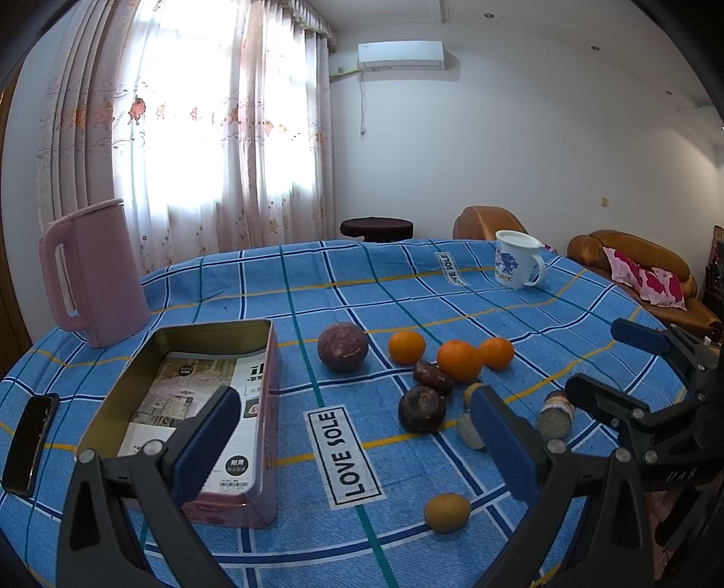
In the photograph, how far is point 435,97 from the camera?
1.925m

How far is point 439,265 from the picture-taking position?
517 mm

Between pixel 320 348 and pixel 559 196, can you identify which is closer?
pixel 320 348

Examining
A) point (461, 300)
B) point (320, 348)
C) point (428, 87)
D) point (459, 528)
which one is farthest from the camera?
point (428, 87)

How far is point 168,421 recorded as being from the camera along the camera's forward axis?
19.6 cm

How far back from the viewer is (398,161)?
2311 mm

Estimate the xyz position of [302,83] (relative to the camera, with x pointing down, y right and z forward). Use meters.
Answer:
(-1.813, -0.409, 1.648)

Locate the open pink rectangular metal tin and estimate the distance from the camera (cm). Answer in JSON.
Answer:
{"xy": [265, 434], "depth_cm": 15.9}

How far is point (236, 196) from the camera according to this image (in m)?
1.288

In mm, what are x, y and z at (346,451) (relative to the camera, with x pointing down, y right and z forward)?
(106, -5, 188)

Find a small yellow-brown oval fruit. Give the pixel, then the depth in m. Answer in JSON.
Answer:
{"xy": [447, 512], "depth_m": 0.120}

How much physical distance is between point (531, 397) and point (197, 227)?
1.372 meters

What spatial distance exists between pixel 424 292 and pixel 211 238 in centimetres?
118.7

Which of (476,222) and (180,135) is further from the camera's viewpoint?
(476,222)

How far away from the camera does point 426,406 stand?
20.2 cm

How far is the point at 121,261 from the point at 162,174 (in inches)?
33.77

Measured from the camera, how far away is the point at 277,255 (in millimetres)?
484

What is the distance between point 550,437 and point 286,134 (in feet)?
7.057

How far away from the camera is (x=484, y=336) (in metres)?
0.326
